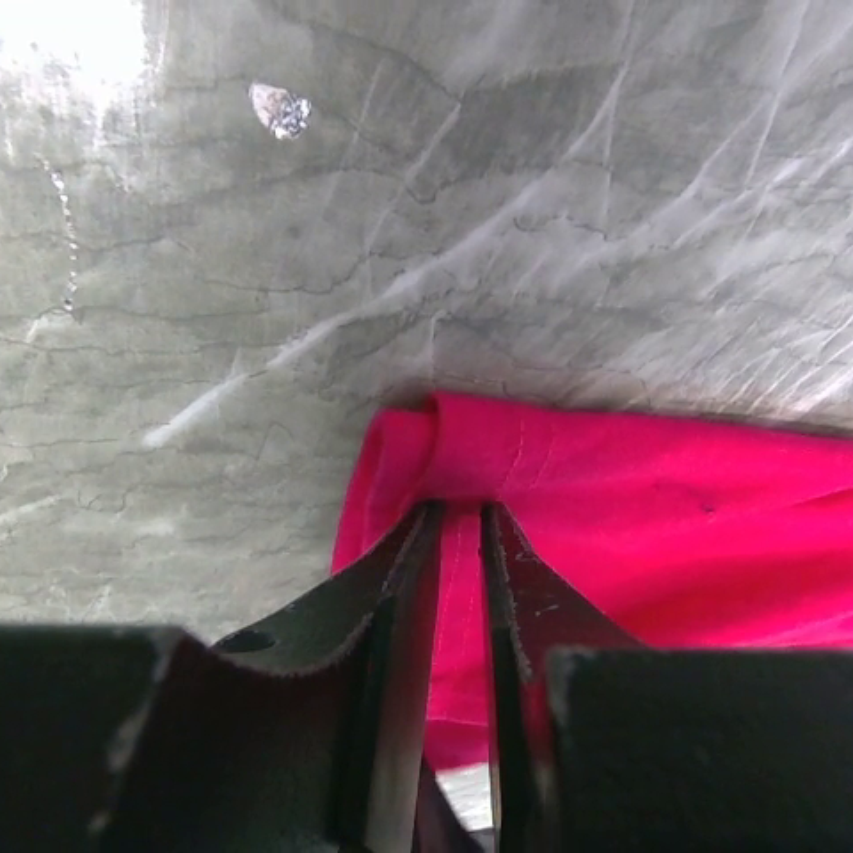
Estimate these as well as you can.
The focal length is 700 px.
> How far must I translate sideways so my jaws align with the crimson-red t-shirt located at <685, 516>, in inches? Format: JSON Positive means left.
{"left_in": -2.1}
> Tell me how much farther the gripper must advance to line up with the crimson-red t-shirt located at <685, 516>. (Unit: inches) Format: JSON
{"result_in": 0.3}
